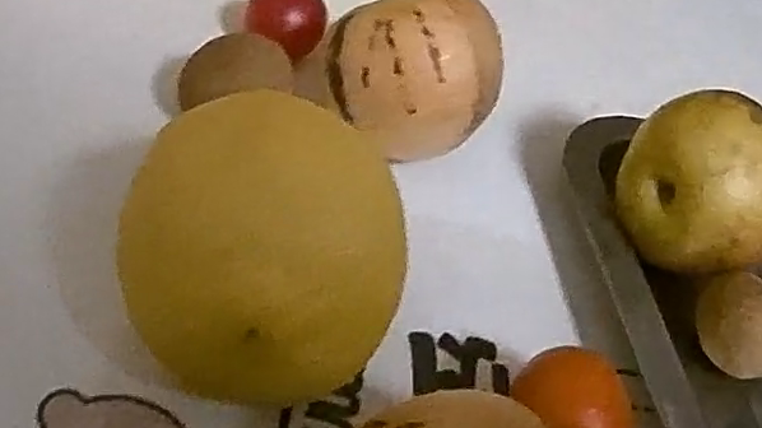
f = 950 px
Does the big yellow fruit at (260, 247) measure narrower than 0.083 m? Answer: Yes
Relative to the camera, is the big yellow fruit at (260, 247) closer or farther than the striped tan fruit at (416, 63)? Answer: closer
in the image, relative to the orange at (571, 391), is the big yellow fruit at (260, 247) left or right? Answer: left
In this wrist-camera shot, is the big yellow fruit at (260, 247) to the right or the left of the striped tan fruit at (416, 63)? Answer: left
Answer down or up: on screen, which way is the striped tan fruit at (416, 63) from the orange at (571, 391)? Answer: up
